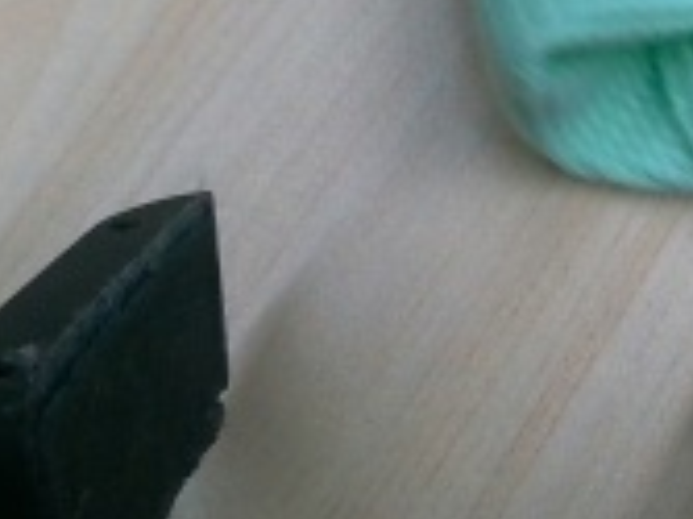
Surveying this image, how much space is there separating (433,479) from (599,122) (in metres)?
0.049

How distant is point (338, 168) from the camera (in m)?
0.120

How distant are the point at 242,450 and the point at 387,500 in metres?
0.018

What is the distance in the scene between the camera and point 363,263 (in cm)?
11.6

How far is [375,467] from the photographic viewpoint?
10.9 centimetres

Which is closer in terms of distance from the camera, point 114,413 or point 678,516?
point 114,413

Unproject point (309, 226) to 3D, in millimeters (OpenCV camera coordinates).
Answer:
(-4, -4, 118)

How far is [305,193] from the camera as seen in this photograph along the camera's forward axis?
0.119 meters

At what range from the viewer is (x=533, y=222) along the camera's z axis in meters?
0.115

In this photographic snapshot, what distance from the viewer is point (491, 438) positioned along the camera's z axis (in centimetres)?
10.8

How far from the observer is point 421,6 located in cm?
12.5

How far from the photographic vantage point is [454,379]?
0.363 feet

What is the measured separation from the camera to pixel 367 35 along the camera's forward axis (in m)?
0.124

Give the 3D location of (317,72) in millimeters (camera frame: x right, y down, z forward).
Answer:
(-4, -25, 124)

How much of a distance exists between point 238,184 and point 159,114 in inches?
0.59

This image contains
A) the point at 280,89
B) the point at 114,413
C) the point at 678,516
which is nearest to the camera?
the point at 114,413

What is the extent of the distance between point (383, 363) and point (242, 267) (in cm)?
2.2

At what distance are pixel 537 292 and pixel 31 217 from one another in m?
0.065

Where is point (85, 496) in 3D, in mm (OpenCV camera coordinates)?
(-19, 17, 71)

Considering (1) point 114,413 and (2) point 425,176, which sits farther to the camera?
(2) point 425,176

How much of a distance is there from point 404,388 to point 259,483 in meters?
0.020

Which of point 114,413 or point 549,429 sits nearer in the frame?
point 114,413

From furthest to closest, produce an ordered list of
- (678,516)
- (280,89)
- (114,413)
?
(280,89)
(678,516)
(114,413)
